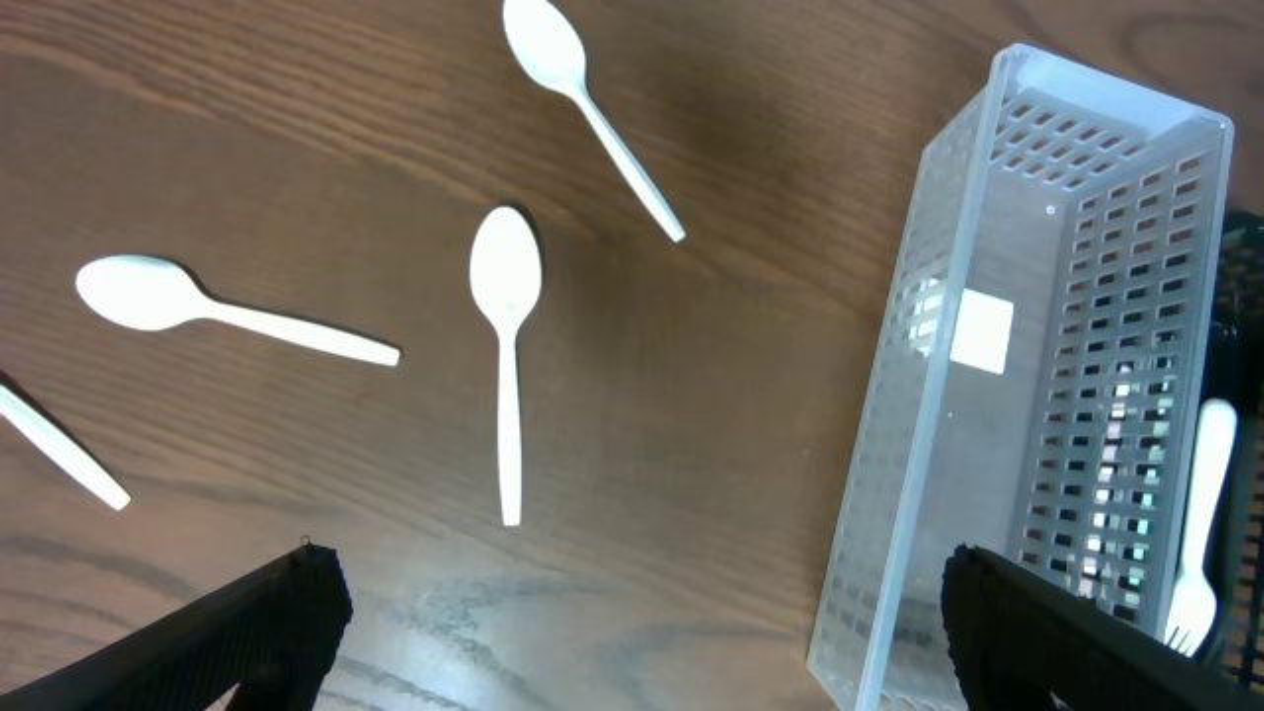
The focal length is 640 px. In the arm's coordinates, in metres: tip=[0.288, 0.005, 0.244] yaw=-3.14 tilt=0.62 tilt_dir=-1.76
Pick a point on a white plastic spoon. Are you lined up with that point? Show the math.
White plastic spoon: pixel (46, 435)
Where the gripper would land, going straight down: (570, 491)
Gap right in the image ≈ -0.260 m
Gap up in the image ≈ 0.025 m
Image right, in the arm's axes = (cos(yaw), sin(yaw)) = (cos(-3.14), sin(-3.14)) = (-1.000, -0.002)
Image up, in the arm's axes = (-sin(yaw), cos(yaw)) = (0.002, -1.000)
Move = gap right × image right + gap up × image up = -0.260 × (-1.000, -0.002) + 0.025 × (0.002, -1.000) = (0.260, -0.024) m
New position = tip + move = (0.288, 0.005) + (0.260, -0.024) = (0.548, -0.019) m
Length of the move = √(0.260² + (-0.024)²) = 0.261 m
Lined up (within 0.02 m)? 0.261 ≥ 0.02, so no
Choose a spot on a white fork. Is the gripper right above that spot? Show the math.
White fork: pixel (1191, 613)
Where the gripper would land, going straight down: (570, 491)
Gap right in the image ≈ 0.354 m
Gap up in the image ≈ -0.068 m
Image right, in the arm's axes = (cos(yaw), sin(yaw)) = (cos(-3.14), sin(-3.14)) = (-1.000, -0.002)
Image up, in the arm's axes = (-sin(yaw), cos(yaw)) = (0.002, -1.000)
Move = gap right × image right + gap up × image up = 0.354 × (-1.000, -0.002) + (-0.068) × (0.002, -1.000) = (-0.354, 0.067) m
New position = tip + move = (0.288, 0.005) + (-0.354, 0.067) = (-0.066, 0.072) m
Length of the move = √((-0.354)² + 0.067²) = 0.360 m
Lined up (within 0.02 m)? 0.360 ≥ 0.02, so no
